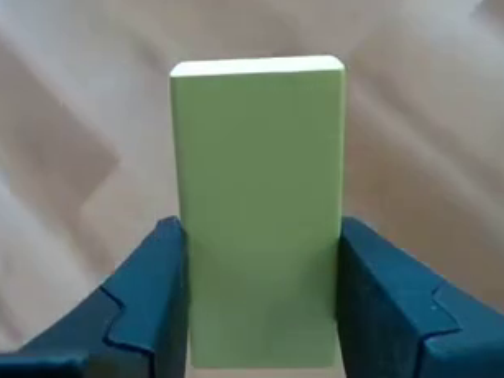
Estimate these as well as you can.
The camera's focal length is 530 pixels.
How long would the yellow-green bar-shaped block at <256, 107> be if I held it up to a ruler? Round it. 2 inches
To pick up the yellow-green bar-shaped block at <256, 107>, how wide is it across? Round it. 1 inch
